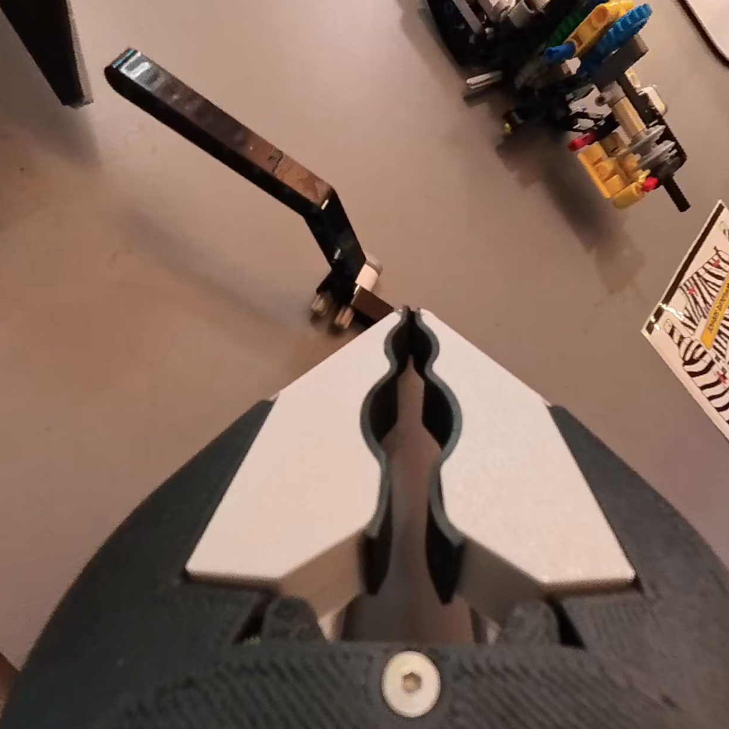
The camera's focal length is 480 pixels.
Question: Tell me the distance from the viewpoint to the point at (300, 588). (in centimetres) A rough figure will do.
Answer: 7 cm.

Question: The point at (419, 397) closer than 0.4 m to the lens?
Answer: Yep.

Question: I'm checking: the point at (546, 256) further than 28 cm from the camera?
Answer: Nope.

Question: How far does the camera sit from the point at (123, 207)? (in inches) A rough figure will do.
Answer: 5 in.

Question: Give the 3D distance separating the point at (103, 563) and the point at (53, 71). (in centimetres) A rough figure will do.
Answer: 12 cm.

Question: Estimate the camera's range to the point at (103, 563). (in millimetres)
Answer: 70 mm.

